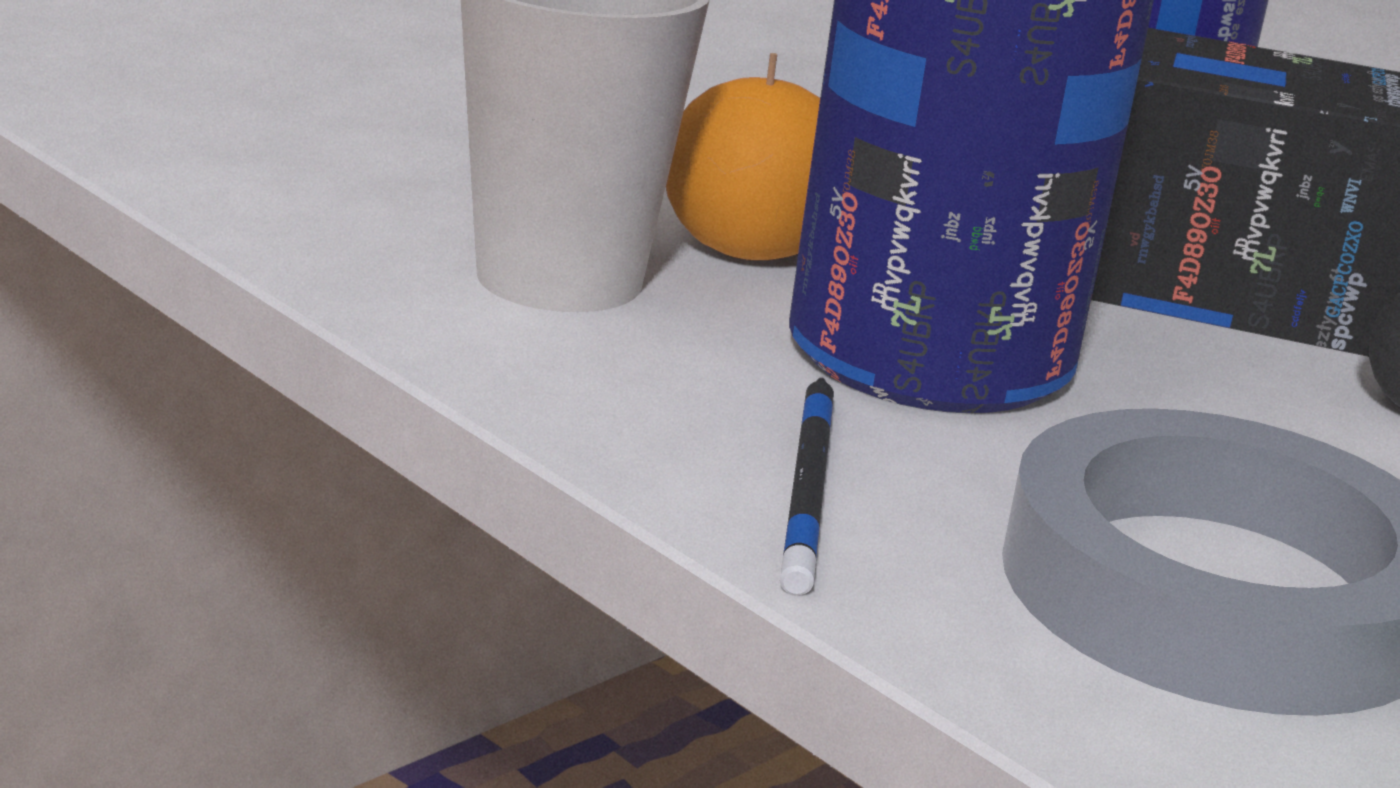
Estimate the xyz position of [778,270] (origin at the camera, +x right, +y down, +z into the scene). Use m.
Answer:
(0.026, -0.041, 0.669)

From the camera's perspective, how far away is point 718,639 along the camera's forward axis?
487mm

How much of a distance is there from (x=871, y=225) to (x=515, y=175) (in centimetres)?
10.9

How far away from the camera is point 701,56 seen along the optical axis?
0.89 metres

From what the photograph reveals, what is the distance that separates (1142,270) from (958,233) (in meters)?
0.14

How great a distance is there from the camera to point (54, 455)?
1.12 m

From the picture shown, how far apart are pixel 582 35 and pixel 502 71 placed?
28mm

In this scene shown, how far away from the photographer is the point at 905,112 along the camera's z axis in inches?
21.51

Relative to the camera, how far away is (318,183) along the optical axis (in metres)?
0.69

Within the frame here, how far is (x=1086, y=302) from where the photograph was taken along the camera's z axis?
23.14 inches

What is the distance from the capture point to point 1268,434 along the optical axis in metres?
0.54

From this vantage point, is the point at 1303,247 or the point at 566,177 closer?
the point at 566,177

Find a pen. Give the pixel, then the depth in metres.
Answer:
[807, 490], 0.513 metres

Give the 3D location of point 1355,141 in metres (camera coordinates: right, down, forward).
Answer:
(0.205, -0.079, 0.632)

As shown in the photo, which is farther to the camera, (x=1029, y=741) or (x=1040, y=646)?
(x=1040, y=646)

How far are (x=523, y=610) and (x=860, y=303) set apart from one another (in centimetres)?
91.5

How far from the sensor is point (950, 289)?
561 millimetres

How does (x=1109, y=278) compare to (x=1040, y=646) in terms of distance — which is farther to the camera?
(x=1109, y=278)
